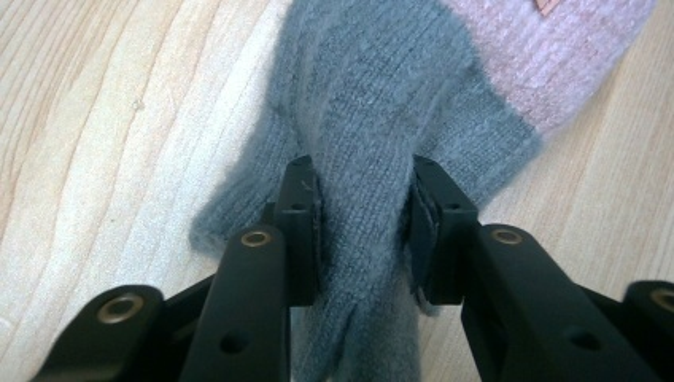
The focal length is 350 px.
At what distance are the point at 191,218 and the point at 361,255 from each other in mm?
61

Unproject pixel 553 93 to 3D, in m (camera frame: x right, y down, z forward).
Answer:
(0.068, -0.030, 0.107)

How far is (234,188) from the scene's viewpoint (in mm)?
104

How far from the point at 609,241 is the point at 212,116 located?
0.471 ft

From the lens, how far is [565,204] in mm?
118

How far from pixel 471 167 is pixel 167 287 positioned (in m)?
0.102

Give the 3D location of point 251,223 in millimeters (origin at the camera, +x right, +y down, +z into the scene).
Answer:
(-24, 10, 100)

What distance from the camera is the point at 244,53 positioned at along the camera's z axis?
12.7 centimetres

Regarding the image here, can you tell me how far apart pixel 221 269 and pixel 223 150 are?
2.51 inches

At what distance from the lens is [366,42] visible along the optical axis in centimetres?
9.3

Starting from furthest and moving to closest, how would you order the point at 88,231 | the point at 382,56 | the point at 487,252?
1. the point at 88,231
2. the point at 382,56
3. the point at 487,252

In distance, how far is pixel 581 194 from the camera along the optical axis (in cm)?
11.8

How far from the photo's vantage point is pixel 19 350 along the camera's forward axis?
0.107 meters

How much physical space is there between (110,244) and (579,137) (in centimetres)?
16.6

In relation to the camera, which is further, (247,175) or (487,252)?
(247,175)

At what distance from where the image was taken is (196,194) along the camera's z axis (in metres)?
0.116

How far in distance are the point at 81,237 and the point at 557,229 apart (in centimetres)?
15.9

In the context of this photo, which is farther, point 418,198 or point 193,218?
point 193,218

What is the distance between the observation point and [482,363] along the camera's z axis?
69mm

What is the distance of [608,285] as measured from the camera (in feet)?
0.371

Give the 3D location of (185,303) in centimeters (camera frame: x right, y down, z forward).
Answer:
(-3.0, 2.2, 6.8)

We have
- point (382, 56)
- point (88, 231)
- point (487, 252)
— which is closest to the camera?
point (487, 252)

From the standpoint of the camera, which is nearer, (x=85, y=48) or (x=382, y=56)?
(x=382, y=56)
